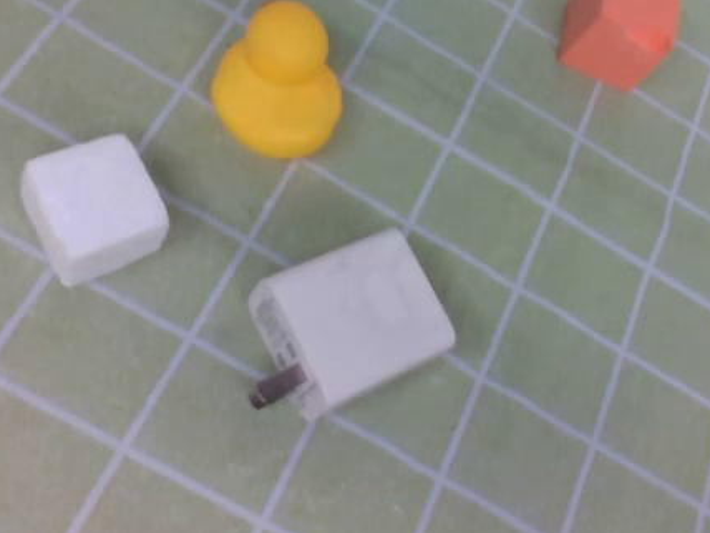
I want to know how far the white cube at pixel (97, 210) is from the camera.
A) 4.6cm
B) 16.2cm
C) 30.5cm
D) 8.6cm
C
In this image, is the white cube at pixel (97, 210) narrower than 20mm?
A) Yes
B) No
B
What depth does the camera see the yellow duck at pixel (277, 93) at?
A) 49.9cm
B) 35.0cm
B
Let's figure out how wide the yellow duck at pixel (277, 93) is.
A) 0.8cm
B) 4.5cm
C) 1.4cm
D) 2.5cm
B
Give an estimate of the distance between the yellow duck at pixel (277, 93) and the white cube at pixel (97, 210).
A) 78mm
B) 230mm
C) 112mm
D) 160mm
A
